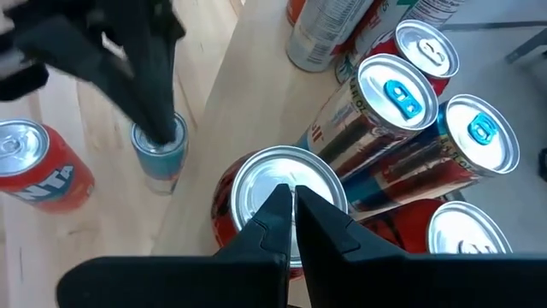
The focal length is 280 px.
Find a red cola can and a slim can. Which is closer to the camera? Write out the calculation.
Red cola can: at (414, 42), depth ~ 20.2 cm
Slim can: at (380, 108), depth ~ 14.7 cm
Compare the depths: 14.7 < 20.2
Closer: slim can
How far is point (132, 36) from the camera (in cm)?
14.3
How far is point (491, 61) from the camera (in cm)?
229.4
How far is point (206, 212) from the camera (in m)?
0.232
